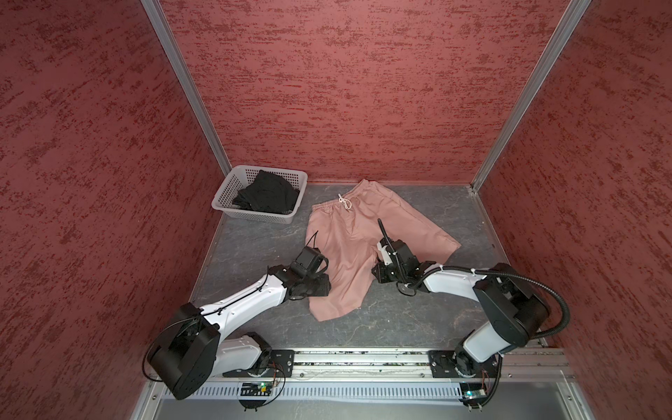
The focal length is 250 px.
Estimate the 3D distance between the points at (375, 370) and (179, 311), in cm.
57.4
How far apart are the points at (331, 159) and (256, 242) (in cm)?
48.2
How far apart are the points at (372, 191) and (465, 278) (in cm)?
69.6
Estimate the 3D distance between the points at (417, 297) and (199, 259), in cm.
83.7
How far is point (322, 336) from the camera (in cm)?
80.5
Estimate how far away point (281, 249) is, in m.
1.009
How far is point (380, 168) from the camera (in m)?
1.192
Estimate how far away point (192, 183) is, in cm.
93.6
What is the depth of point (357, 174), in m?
1.234
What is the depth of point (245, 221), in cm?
108.8
